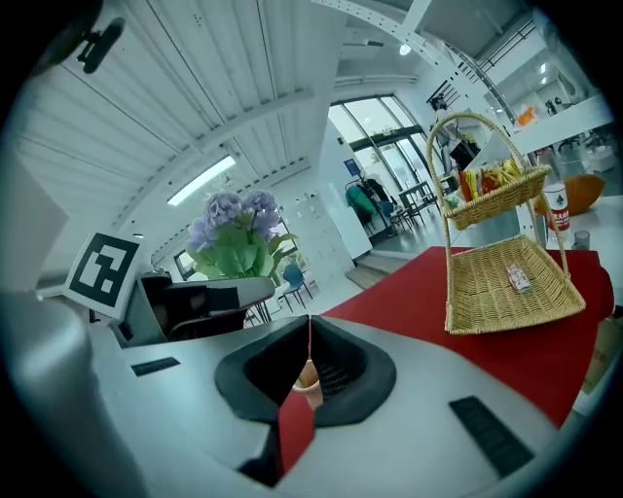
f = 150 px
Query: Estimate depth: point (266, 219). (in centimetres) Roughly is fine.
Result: 17 centimetres
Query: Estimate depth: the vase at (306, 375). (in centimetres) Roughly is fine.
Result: 27 centimetres
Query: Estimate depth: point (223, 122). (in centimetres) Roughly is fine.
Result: 134 centimetres
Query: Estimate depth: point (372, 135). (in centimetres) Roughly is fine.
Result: 358 centimetres
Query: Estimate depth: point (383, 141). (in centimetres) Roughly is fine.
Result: 357 centimetres
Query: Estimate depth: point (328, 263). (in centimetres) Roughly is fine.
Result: 293 centimetres
